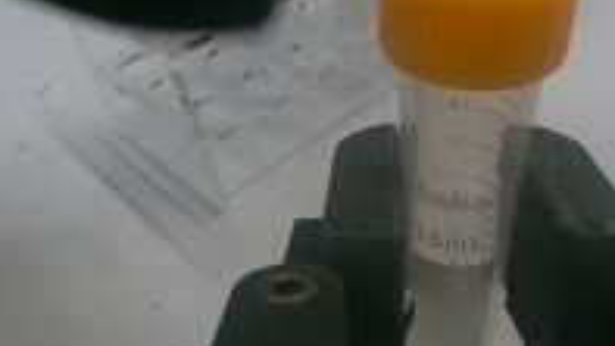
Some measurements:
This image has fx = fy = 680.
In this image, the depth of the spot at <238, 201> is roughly 26.5 cm.
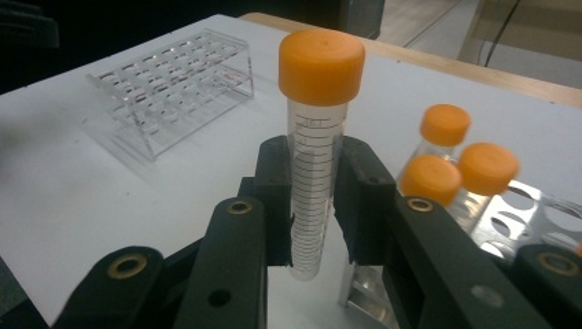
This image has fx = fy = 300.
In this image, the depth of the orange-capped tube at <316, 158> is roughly 8.4 cm.
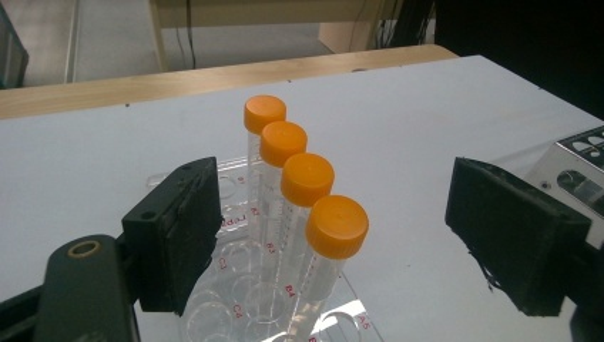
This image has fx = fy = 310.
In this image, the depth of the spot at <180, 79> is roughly 42.8 cm.
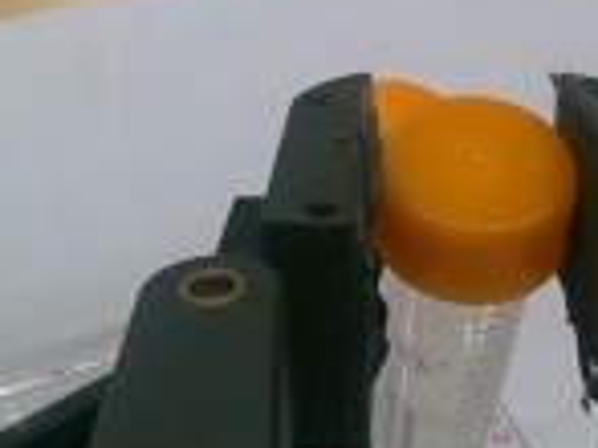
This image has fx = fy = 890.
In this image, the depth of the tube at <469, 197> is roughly 9.3 cm.
